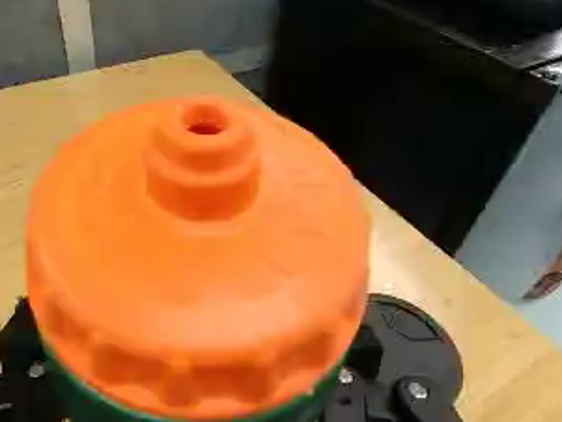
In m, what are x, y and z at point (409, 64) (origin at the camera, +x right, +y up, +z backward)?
(0.160, 0.188, -0.601)

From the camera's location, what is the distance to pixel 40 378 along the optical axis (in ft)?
0.366

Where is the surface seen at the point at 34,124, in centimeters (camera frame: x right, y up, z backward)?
(-28.9, 10.2, -47.3)

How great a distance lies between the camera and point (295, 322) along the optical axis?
72mm

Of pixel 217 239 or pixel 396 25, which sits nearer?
pixel 217 239

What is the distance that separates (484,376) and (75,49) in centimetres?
59.6

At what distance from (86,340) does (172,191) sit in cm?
2.7

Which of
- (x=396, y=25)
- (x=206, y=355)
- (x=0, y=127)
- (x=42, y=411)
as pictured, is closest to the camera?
(x=206, y=355)

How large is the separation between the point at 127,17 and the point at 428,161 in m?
0.465

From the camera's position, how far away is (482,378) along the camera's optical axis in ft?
1.129

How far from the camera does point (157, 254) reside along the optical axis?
7.0 centimetres

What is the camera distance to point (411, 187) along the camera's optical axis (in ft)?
2.203

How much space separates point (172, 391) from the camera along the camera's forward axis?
0.069 metres

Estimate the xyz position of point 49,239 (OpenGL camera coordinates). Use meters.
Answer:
(-0.038, -0.005, -0.068)

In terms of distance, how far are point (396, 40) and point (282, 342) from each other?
0.603 meters

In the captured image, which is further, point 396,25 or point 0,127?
point 396,25

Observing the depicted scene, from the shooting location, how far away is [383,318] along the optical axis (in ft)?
1.190

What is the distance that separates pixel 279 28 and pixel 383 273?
0.556 metres

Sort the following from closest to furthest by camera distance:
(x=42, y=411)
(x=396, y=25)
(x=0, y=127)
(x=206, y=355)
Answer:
(x=206, y=355)
(x=42, y=411)
(x=0, y=127)
(x=396, y=25)

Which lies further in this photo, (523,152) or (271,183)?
(523,152)

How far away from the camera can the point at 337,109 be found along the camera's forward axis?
744mm

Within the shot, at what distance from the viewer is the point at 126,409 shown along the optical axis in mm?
71

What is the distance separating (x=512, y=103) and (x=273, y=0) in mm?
423
